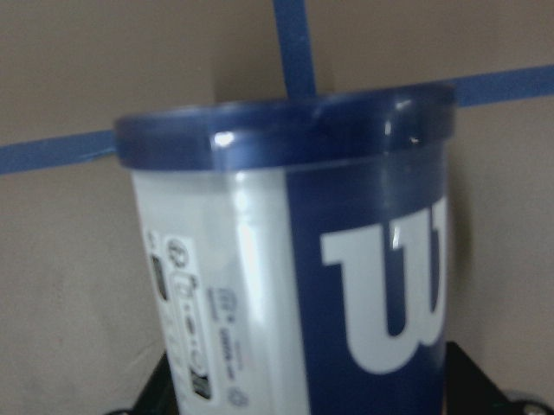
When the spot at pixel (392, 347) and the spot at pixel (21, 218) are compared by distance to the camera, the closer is the spot at pixel (392, 347).
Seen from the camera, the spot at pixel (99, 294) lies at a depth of 0.152 meters.
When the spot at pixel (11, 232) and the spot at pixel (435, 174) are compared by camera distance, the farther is the spot at pixel (11, 232).
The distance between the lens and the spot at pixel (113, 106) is 0.135 meters.
